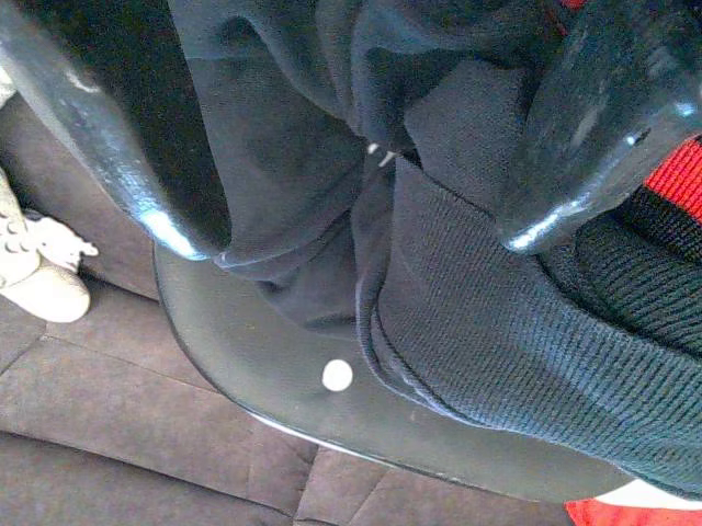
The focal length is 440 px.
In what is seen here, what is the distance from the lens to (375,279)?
16.6 centimetres

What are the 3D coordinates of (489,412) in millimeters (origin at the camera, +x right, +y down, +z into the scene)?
(37, 39, 117)

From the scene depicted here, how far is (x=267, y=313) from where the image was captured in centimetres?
28.6

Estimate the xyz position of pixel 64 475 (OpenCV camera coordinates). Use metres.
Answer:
(-0.498, 0.359, 0.753)

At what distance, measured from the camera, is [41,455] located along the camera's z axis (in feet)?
2.481

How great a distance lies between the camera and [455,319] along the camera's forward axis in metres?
0.119

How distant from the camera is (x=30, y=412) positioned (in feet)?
2.480

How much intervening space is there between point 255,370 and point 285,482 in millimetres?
650

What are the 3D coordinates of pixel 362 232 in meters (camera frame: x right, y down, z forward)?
(0.005, -0.016, 0.198)

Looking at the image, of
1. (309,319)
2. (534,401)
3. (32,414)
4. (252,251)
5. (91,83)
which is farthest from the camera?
(32,414)

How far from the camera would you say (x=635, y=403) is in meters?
0.097

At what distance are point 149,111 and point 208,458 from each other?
859mm

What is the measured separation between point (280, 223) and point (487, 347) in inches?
4.34

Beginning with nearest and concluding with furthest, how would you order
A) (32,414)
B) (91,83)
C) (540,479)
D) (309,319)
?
1. (91,83)
2. (309,319)
3. (540,479)
4. (32,414)

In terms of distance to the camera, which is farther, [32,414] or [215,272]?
[32,414]

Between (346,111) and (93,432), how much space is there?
2.777ft

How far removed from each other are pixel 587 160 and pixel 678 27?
20mm

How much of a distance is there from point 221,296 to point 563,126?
24.5 centimetres

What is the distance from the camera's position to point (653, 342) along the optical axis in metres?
0.091

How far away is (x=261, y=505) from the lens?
0.828 m

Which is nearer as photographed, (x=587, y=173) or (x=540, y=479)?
(x=587, y=173)

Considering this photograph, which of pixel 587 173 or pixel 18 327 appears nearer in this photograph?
pixel 587 173

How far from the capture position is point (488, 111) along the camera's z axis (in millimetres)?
107
